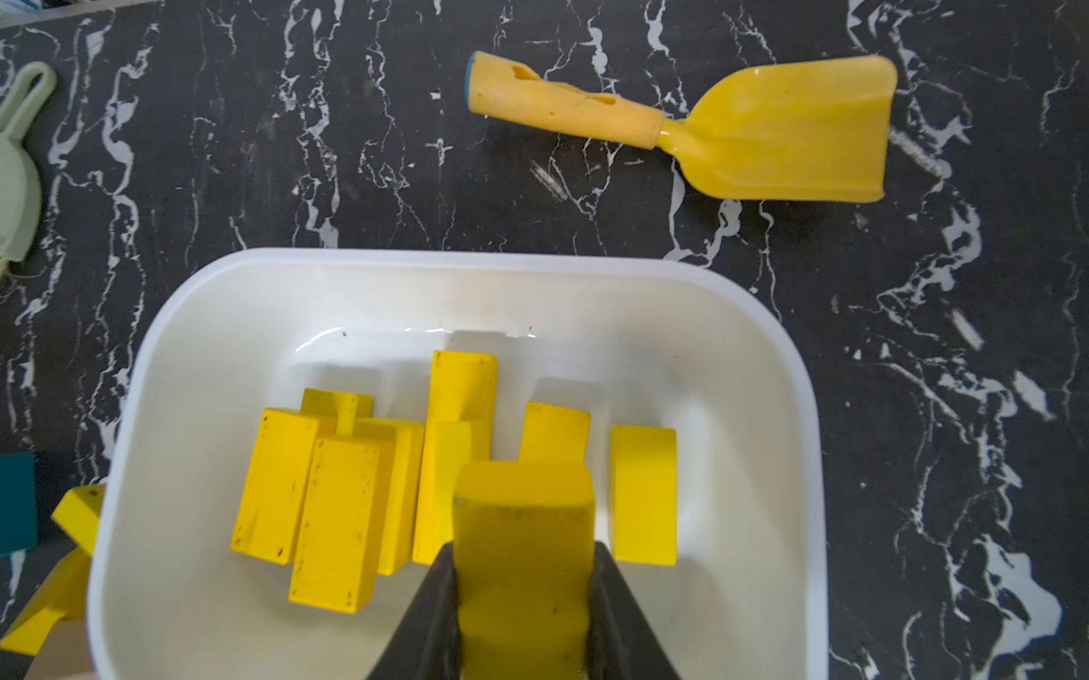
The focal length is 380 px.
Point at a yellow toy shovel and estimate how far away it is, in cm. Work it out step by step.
Location: (766, 129)
Opposite edges: (528, 126), (889, 129)
Size in the image = sqrt((889 - 528)^2 + (129 - 126)^2) = 361 px
Physical size ≈ 16.7 cm
Distance from the camera = focal length * physical size / size in the image = 380 * 16.7 / 361 = 17.6 cm
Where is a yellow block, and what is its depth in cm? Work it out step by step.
Location: (336, 517)
Opposite edges: (302, 512), (383, 526)
Size in the image = sqrt((383 - 302)^2 + (526 - 512)^2) = 82 px
Physical size ≈ 3.2 cm
Distance from the camera = focal length * physical size / size in the image = 380 * 3.2 / 82 = 14.8 cm
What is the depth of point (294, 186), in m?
0.23
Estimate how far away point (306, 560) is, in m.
0.15
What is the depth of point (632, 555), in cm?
15.4
